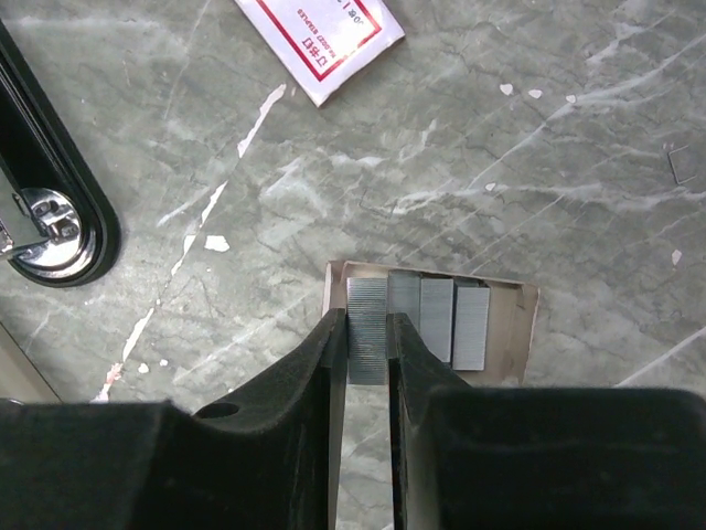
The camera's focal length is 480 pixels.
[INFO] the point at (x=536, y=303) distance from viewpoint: 7.2 in.
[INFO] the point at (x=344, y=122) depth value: 6.9 in.
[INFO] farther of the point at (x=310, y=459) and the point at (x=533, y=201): The point at (x=533, y=201).
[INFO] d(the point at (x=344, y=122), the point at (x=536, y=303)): 4.0 in.
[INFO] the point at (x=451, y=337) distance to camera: 7.0 in.
